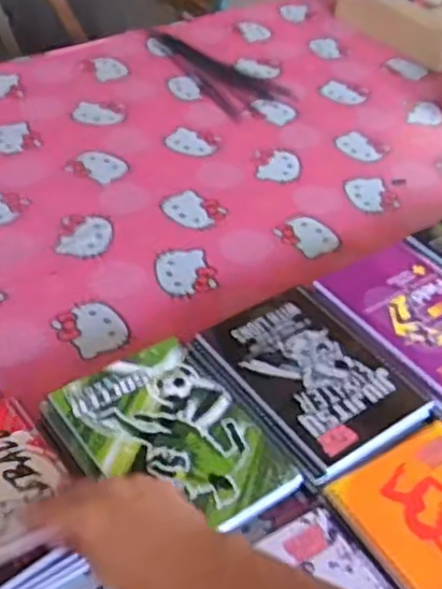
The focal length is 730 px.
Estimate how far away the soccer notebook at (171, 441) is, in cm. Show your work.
Opposite edges: (101, 369), (244, 523)
Actual size ≈ 19.0 cm
Size in the image = sqrt((244 - 101)^2 + (523 - 369)^2) = 210 px
Depth = focal length * actual size / size in the image = 730 * 19.0 / 210 = 66.0 cm
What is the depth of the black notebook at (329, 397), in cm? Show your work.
Opposite edges: (258, 304), (379, 450)
Actual size ≈ 18.8 cm
Size in the image = sqrt((379 - 258)^2 + (450 - 304)^2) = 190 px
Depth = focal length * actual size / size in the image = 730 * 18.8 / 190 = 72.2 cm
